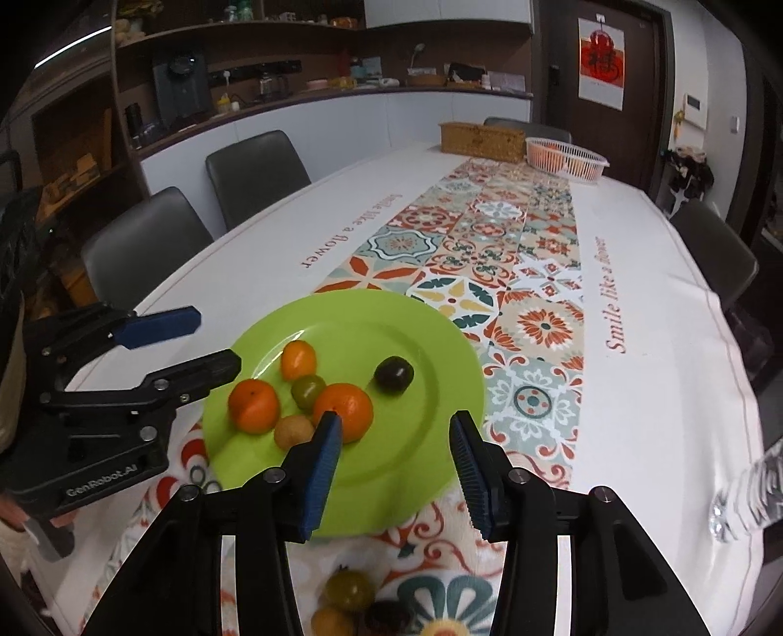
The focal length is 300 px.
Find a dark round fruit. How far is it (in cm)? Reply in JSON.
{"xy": [394, 374], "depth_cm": 21.1}
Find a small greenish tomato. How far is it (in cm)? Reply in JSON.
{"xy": [307, 390], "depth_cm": 20.2}
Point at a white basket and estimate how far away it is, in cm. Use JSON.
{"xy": [568, 158], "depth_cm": 60.3}
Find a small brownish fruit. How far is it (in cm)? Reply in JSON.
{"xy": [292, 432], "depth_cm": 17.8}
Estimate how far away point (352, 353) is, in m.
0.251
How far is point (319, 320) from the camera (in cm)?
27.1
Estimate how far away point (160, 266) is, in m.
0.612
